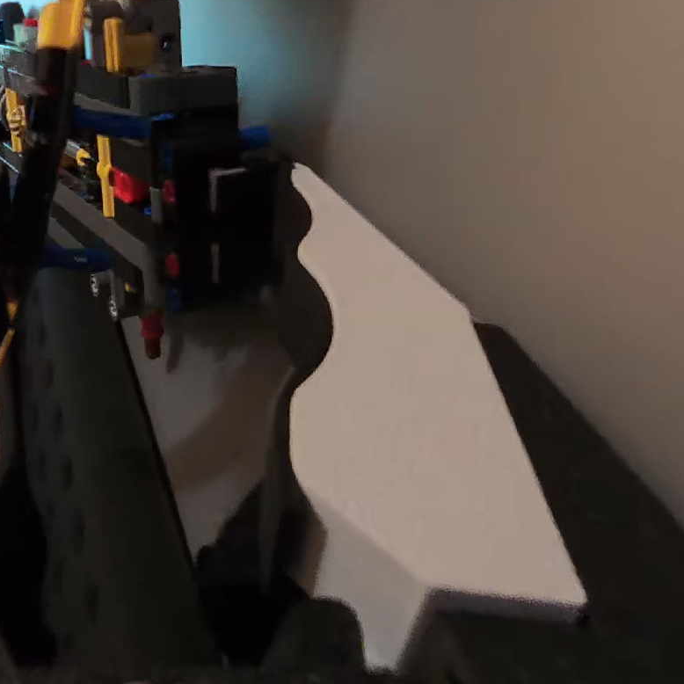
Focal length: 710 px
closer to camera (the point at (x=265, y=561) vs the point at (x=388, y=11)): The point at (x=388, y=11).
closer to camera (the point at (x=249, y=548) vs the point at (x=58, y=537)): The point at (x=249, y=548).
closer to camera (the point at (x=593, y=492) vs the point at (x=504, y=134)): The point at (x=593, y=492).
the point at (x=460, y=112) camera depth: 131mm.
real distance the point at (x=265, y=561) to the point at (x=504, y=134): 104mm.
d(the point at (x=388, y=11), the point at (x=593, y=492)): 105mm.
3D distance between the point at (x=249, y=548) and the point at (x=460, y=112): 108mm.
